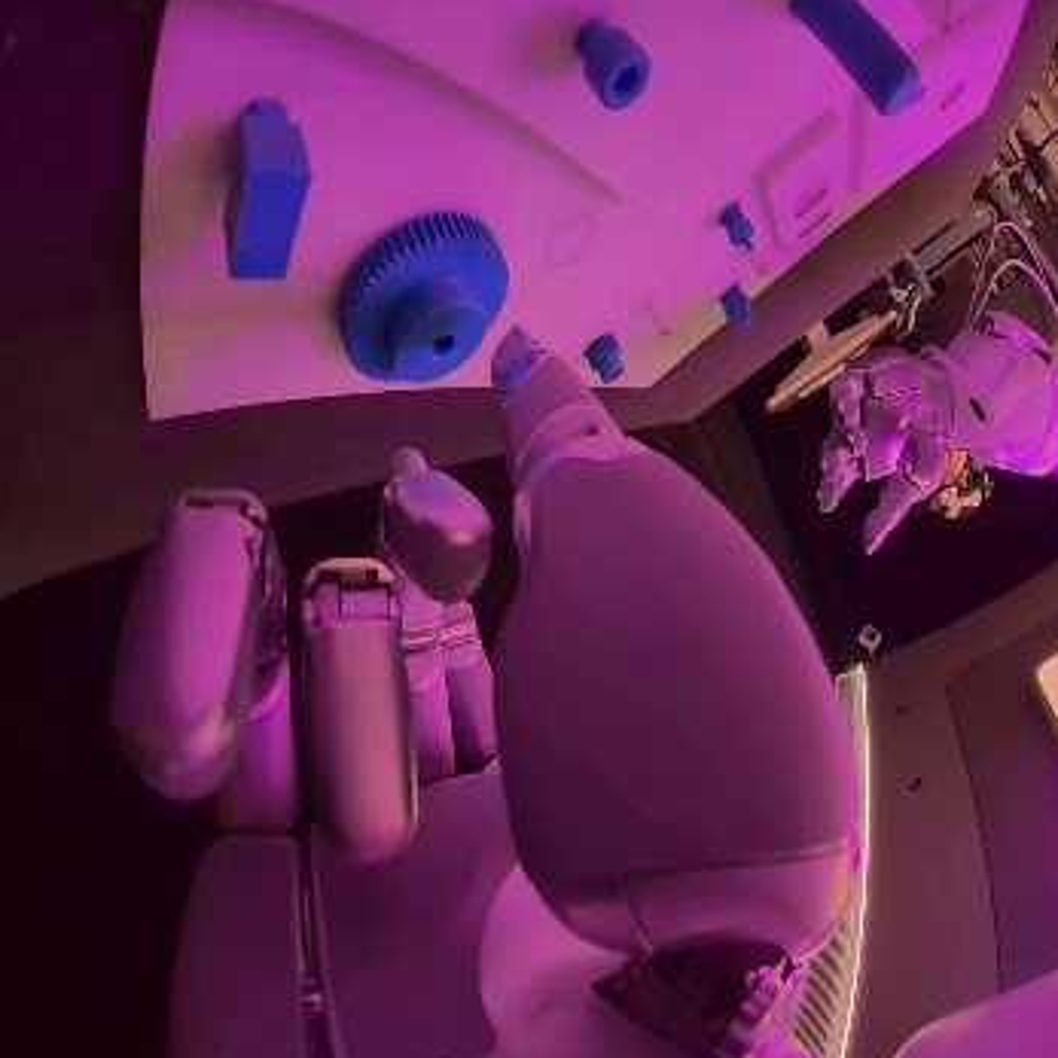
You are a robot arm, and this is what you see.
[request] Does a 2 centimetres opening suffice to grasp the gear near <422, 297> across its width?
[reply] No.
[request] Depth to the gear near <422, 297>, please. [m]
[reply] 0.118 metres.
